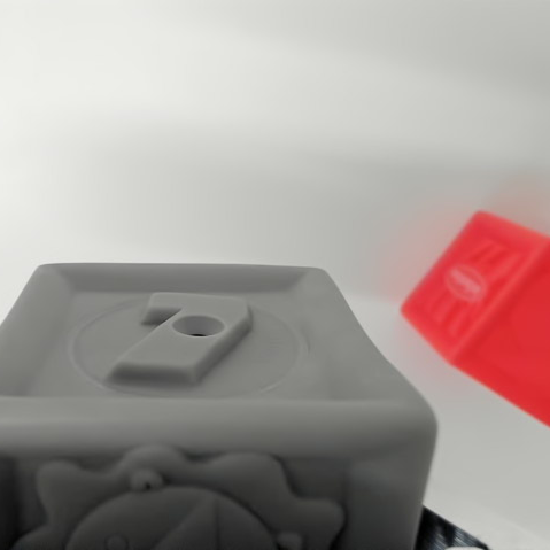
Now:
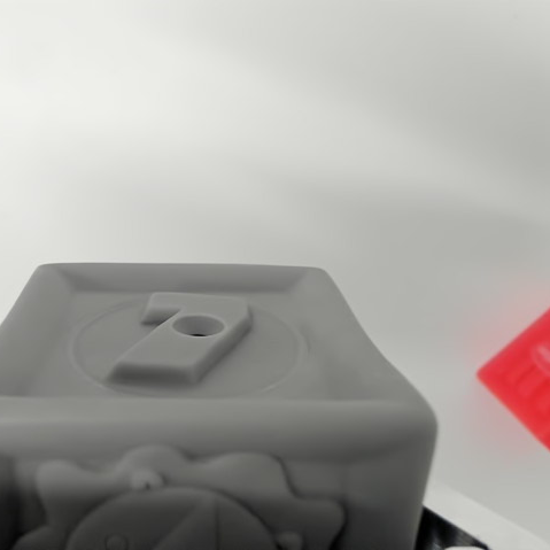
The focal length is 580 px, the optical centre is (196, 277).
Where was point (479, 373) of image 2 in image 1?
[402, 308]
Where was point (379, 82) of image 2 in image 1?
[236, 30]
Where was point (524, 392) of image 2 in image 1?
[438, 318]
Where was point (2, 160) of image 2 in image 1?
out of view
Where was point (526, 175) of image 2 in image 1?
[406, 97]
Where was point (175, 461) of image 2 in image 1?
moved
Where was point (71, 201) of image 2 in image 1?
out of view
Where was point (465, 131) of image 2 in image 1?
[334, 64]
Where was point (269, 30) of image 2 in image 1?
out of view
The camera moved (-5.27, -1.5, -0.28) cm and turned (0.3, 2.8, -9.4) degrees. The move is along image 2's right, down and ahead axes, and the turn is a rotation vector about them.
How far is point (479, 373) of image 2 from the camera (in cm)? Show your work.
Same point in image 1: (402, 308)
Lens distortion: small
With the camera's turn undone = (402, 308) rotated by (-0.3, -2.8, 9.4) degrees = (363, 341)
Disparity in x = 363 - 479 = -116 px
Pixels from centre = 363 - 196 = 167 px
Depth = (focal length * move right - pixels from centre * move ahead) / disparity = (580 * (-5.27) - 167 * (-0.28)) / (-116) = (-3056.6 - (-46.76)) / (-116) = -3009.84 / (-116) = 25.9 cm
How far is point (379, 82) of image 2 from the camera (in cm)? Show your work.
Same point in image 1: (236, 30)
Lens distortion: small
With the camera's turn undone = (236, 30) rotated by (-0.3, -2.8, 9.4) degrees = (247, 42)
Disparity in x = 247 - 379 = -132 px
Pixels from centre = 247 - 196 = 51 px
Depth = (focal length * move right - pixels from centre * move ahead) / disparity = (580 * (-5.27) - 51 * (-0.28)) / (-132) = (-3056.6 - (-14.28)) / (-132) = -3042.32 / (-132) = 23.0 cm
